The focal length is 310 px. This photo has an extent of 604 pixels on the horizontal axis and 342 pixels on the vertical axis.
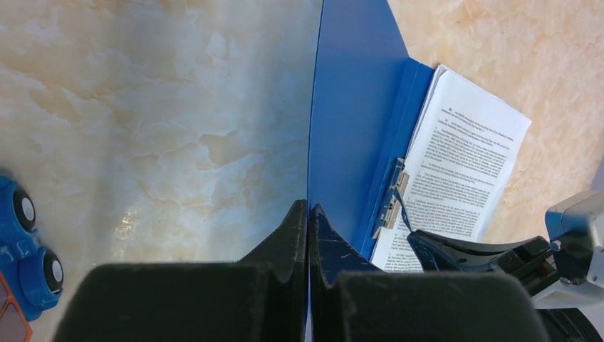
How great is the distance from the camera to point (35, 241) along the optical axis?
196mm

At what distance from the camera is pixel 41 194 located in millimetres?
204

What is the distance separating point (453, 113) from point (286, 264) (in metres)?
0.366

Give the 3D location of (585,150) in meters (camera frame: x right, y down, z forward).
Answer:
(0.542, -0.040, 0.593)

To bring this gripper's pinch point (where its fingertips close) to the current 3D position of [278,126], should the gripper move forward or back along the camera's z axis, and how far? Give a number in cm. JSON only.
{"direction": "forward", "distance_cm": 12.4}

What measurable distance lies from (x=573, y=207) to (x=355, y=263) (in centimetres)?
15.9

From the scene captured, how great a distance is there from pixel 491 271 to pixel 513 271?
2.2 cm

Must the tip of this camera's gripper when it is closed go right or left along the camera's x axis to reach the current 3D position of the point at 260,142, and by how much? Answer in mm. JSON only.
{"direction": "left", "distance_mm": 41}

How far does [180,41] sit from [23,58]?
9.1cm

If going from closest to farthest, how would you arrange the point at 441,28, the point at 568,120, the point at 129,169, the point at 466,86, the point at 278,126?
the point at 129,169 < the point at 278,126 < the point at 441,28 < the point at 466,86 < the point at 568,120

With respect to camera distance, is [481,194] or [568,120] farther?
[568,120]

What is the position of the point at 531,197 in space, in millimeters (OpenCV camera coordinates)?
(394, 46, 535)

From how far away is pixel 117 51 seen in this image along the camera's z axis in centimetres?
20.4

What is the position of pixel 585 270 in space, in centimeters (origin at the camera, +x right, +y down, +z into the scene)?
(14.1, 5.0, 15.5)

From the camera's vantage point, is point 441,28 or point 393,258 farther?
point 393,258

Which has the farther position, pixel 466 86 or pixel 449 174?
pixel 449 174

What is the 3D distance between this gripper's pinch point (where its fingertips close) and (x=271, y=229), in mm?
157

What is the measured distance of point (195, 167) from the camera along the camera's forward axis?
0.248 m

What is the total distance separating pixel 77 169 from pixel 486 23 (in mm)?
442

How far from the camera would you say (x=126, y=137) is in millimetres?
219

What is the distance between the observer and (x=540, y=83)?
45.7 centimetres

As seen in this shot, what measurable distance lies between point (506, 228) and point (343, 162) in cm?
39.7

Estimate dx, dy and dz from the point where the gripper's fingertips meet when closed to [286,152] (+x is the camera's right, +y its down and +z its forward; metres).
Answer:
(-0.019, -0.036, 0.135)

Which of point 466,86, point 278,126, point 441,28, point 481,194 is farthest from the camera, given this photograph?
point 481,194

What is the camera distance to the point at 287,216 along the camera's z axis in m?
0.121

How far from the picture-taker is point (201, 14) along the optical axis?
221 millimetres

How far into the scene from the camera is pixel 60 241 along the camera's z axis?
8.51 inches
